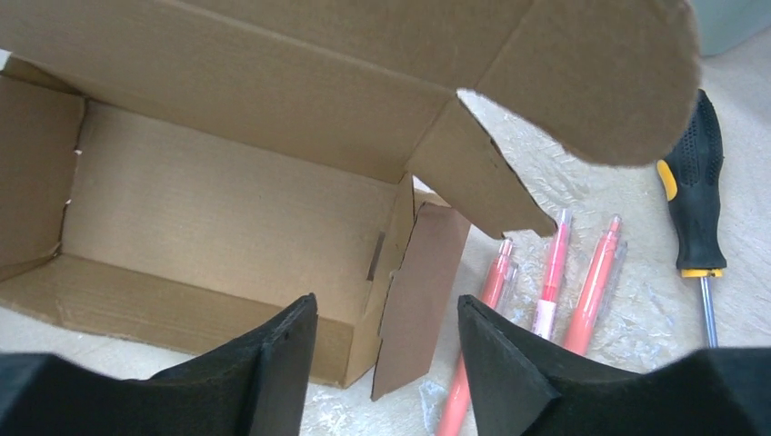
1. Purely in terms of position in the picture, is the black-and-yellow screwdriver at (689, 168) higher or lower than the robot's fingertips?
higher
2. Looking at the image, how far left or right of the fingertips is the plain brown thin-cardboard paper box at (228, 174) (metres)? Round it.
0.09m left
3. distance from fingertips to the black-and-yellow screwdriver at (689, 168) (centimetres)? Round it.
about 17cm
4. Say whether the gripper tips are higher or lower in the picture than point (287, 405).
higher
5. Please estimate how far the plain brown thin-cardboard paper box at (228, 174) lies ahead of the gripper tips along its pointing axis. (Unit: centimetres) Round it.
about 9cm
